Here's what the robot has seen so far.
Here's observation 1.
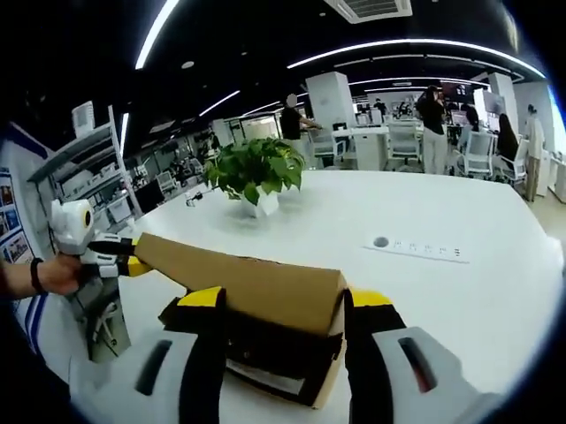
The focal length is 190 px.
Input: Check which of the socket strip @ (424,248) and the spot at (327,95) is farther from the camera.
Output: the spot at (327,95)
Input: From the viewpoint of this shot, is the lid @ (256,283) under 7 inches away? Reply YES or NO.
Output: YES
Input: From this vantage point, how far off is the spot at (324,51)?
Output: approx. 111.4 inches
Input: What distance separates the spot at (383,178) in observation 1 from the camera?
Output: approx. 30.1 inches
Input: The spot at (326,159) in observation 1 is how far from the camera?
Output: approx. 136.1 inches
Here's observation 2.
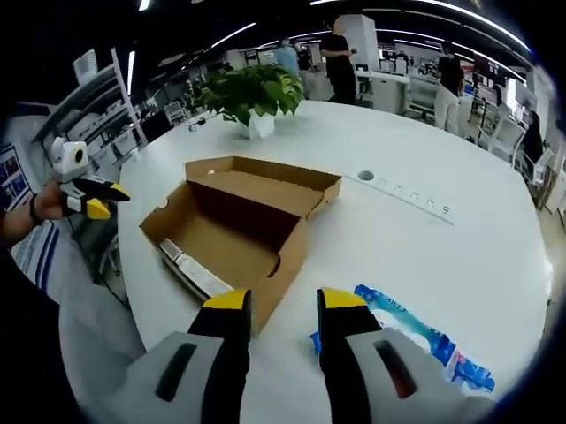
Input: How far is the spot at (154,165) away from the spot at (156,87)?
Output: approx. 229.5 inches
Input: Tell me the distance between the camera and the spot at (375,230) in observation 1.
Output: approx. 18.3 inches
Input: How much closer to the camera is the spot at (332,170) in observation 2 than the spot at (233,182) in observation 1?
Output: 6.3 inches
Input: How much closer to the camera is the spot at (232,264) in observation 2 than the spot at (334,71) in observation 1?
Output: 148.1 inches
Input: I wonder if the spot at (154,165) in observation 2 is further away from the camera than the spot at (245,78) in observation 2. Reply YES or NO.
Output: YES
